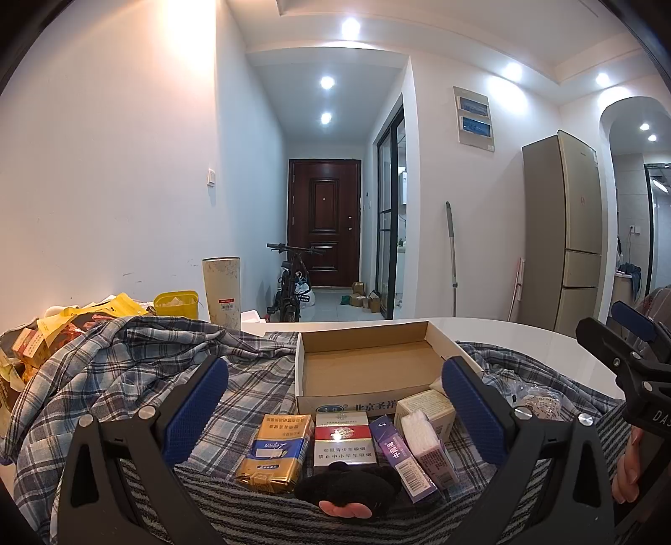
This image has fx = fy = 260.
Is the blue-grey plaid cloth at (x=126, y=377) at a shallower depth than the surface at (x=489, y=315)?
yes
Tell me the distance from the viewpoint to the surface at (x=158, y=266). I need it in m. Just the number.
0.835
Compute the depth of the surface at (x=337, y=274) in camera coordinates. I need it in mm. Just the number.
4311
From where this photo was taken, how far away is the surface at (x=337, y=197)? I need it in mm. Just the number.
4090
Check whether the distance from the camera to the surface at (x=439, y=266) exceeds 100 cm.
yes
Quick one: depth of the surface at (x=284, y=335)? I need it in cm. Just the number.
53.4
